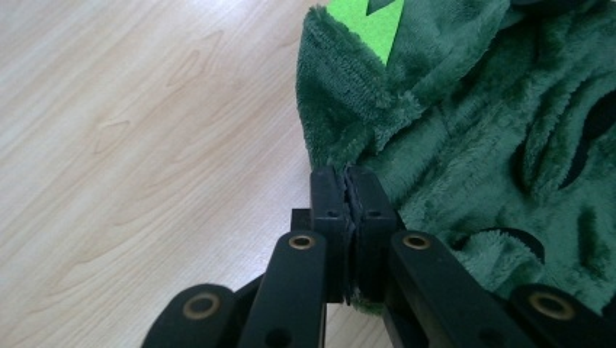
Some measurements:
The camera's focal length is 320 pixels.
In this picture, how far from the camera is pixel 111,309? 7.2 in.
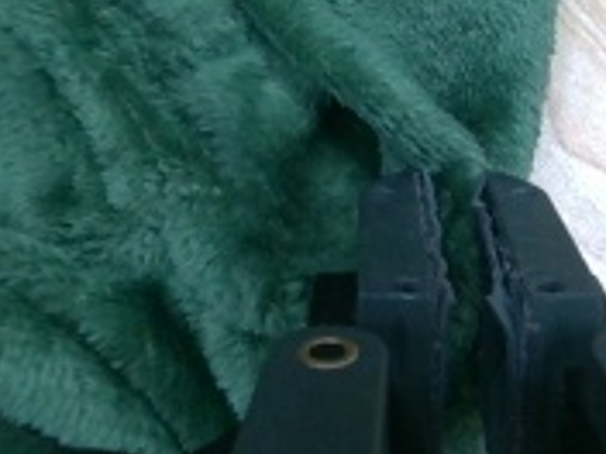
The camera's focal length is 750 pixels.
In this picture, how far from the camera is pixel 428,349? 2.9 in.
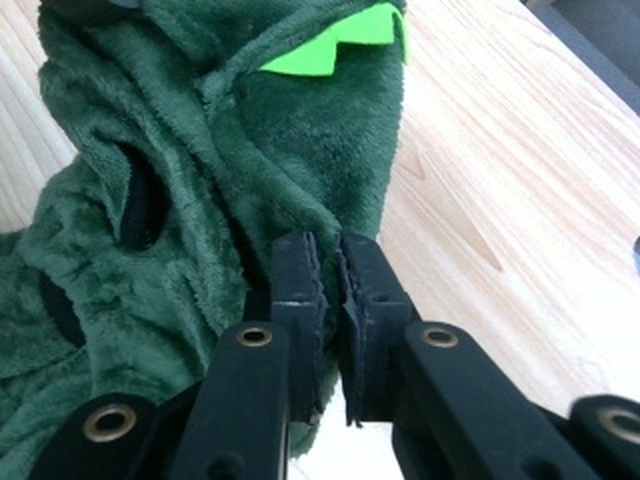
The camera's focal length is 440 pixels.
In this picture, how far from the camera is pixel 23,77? 9.6 in.
